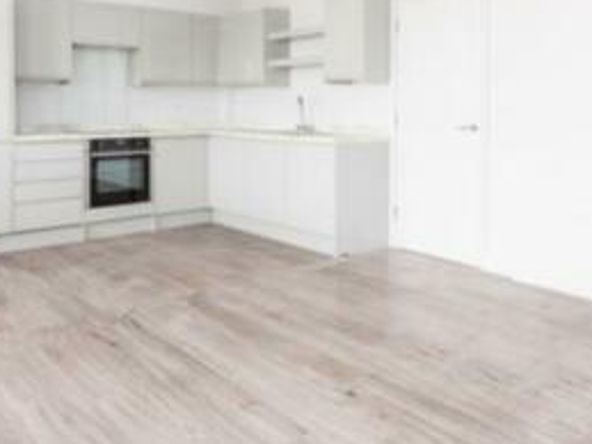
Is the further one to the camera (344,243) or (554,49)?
(344,243)

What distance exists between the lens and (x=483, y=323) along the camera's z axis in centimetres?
367

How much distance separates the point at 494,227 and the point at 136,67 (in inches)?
149

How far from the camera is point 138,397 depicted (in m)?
2.92

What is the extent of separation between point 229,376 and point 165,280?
169 centimetres

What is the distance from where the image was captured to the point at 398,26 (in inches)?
202

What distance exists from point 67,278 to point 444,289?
2.54 m

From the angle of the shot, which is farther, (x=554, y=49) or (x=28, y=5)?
(x=28, y=5)

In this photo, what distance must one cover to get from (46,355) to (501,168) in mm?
3004

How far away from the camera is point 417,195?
5.20 metres

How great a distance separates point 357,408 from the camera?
108 inches

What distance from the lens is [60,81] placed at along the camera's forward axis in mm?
5927

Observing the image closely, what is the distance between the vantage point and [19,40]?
5.56 metres

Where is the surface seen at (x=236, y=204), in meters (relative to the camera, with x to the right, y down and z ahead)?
(-0.53, -0.19, 6.21)

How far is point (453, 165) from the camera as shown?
485 centimetres

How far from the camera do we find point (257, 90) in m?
6.82

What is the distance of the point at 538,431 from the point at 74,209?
4290 mm

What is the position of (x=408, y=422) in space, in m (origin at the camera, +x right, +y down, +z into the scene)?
(0.44, 0.74, 2.62)

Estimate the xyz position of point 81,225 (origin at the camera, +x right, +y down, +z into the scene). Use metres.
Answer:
(-1.80, -0.01, 5.80)

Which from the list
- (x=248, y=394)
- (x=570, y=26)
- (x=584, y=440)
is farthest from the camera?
(x=570, y=26)

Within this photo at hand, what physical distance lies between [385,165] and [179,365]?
2.74 metres

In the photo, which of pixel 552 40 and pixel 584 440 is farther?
pixel 552 40

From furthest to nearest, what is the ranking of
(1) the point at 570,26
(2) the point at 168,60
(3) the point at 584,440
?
1. (2) the point at 168,60
2. (1) the point at 570,26
3. (3) the point at 584,440
